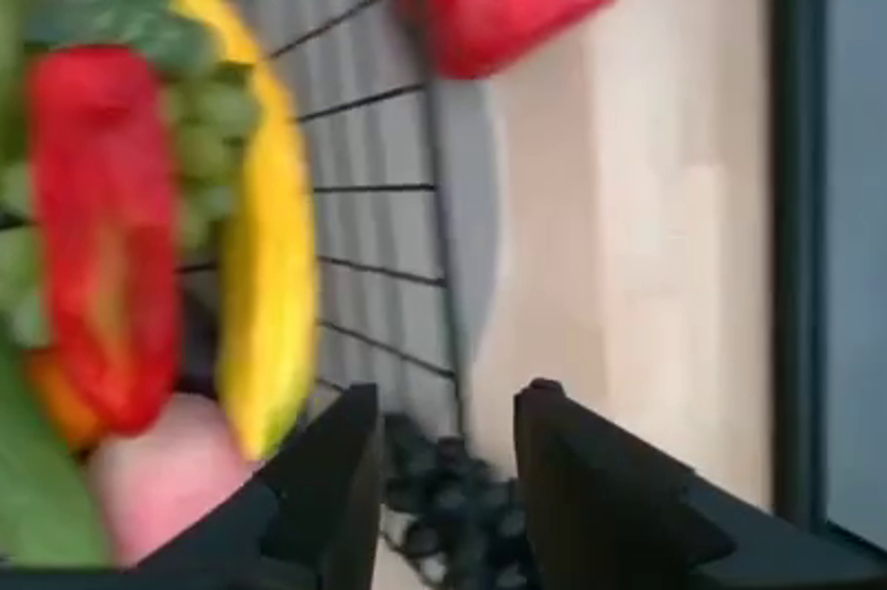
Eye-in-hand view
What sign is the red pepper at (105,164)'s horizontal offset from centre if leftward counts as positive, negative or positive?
positive
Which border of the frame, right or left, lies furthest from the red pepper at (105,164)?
right
